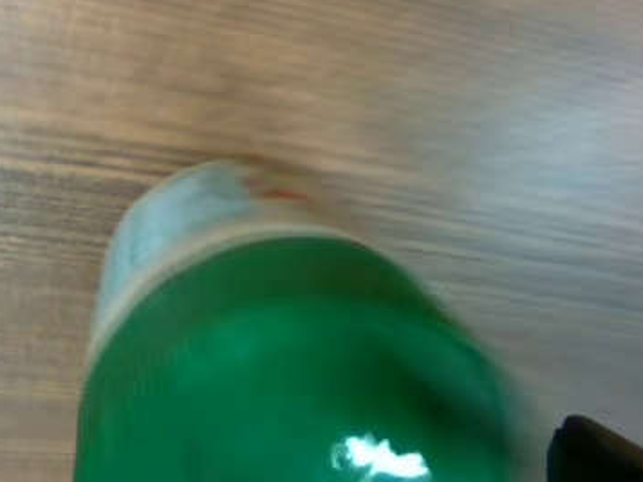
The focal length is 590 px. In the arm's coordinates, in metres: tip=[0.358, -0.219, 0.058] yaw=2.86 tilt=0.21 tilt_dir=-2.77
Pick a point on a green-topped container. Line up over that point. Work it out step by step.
Green-topped container: pixel (286, 398)
Spot straight below the gripper: (204, 284)
Gap right in the picture ≈ 0.002 m
Gap up in the picture ≈ 0.022 m (measured parallel to the ground, though from here the point appears below the landing spot)
Picture right, in the arm's axes = (cos(yaw), sin(yaw)) = (cos(2.86), sin(2.86)) = (-0.961, 0.278)
Picture up, in the arm's axes = (-sin(yaw), cos(yaw)) = (-0.278, -0.961)
Move = gap right · picture right + gap up · picture up = 0.002 · (-0.961, 0.278) + 0.022 · (-0.278, -0.961) = (-0.008, -0.021) m
Target = tip + move = (0.358, -0.219) + (-0.008, -0.021) = (0.350, -0.240) m
Length of the move = √((-0.008)² + (-0.021)²) = 0.022 m
Lined up to begin with (within 0.02 m)? 0.022 ≥ 0.02, so no
